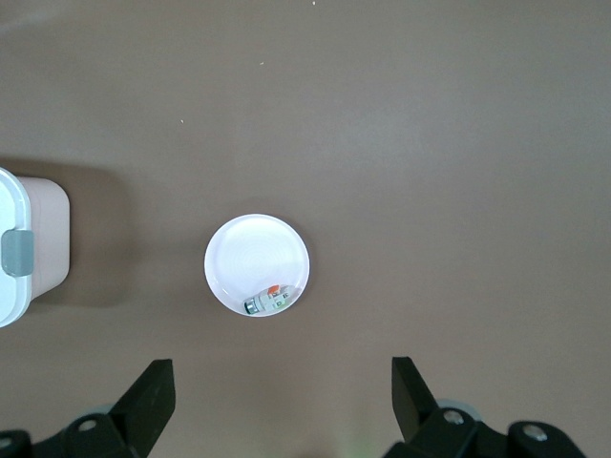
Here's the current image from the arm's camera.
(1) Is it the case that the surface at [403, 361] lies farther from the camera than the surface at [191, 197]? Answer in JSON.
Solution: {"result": false}
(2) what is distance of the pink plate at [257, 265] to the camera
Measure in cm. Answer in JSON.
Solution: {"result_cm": 65.9}
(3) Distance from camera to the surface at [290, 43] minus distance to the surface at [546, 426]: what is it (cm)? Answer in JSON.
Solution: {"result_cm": 51.6}
